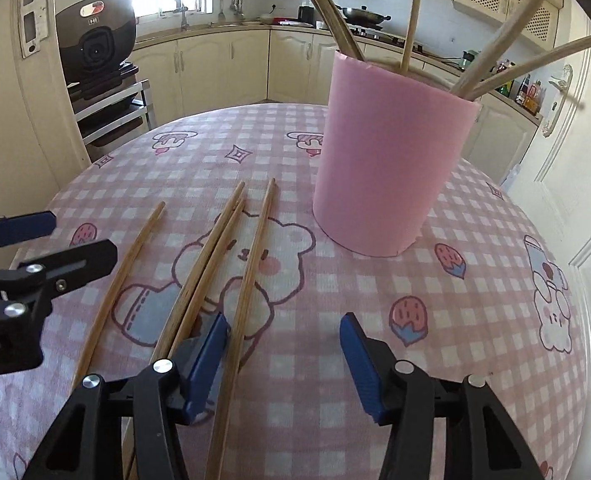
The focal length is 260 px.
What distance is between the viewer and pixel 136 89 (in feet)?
1.94

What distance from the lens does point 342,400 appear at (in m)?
0.10

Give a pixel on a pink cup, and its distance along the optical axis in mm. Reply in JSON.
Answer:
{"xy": [387, 152], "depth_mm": 109}

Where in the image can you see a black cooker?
[95,44]

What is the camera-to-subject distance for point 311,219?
0.578 ft

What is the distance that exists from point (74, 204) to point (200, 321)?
17.4cm

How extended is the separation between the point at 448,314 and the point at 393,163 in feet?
0.32

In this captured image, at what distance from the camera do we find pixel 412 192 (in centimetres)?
12.1

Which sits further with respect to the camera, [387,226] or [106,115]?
[106,115]

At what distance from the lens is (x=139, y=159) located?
0.700 ft

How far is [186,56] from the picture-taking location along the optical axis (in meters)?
1.17

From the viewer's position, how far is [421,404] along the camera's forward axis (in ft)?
0.18

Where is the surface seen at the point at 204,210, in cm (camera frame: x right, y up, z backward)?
(-6.3, 2.1, -17.2)

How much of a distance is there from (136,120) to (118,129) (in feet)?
0.23

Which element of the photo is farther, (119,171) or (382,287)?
(119,171)

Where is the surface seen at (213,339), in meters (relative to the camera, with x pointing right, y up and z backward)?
(-0.033, -0.040, -0.094)

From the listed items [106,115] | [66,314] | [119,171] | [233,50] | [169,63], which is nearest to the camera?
[66,314]

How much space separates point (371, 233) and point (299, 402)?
0.329 ft

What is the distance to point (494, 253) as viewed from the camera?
0.17 metres
